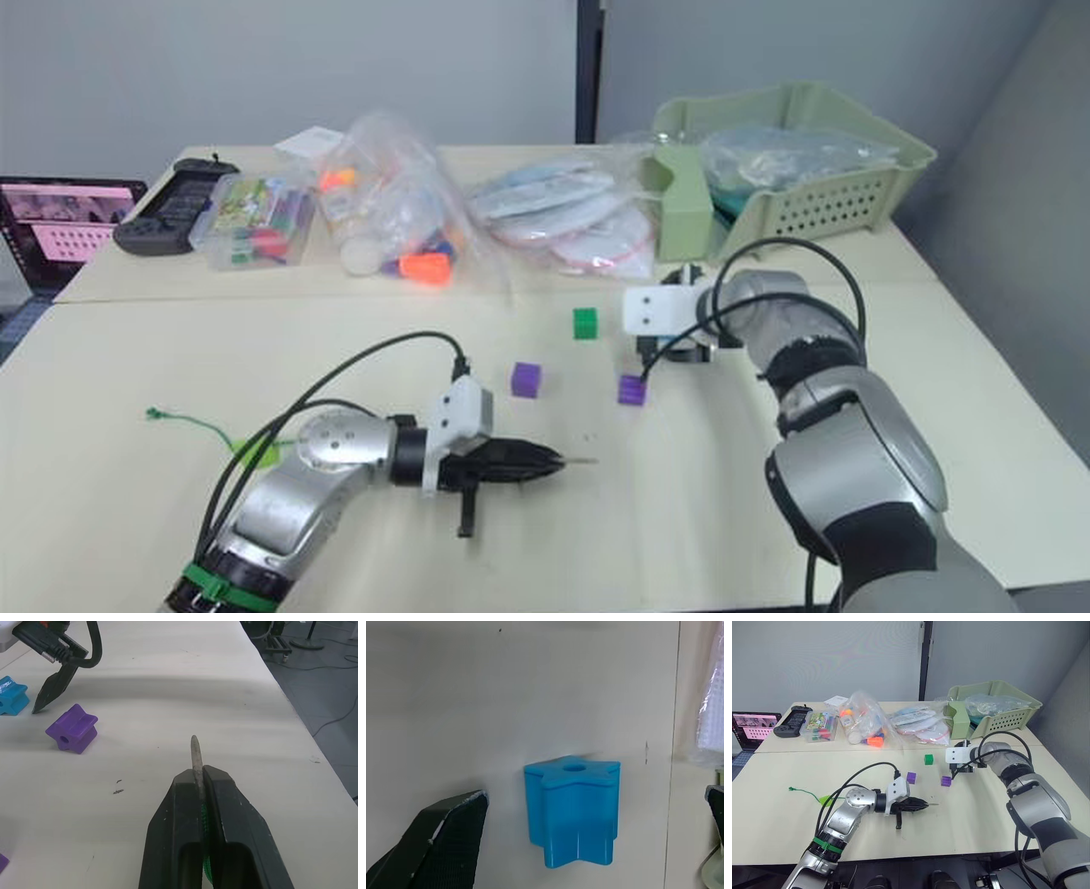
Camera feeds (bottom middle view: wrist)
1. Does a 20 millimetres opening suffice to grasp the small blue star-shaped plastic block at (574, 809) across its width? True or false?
False.
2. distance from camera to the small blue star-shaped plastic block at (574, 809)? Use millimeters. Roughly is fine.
It's roughly 105 millimetres from the lens.
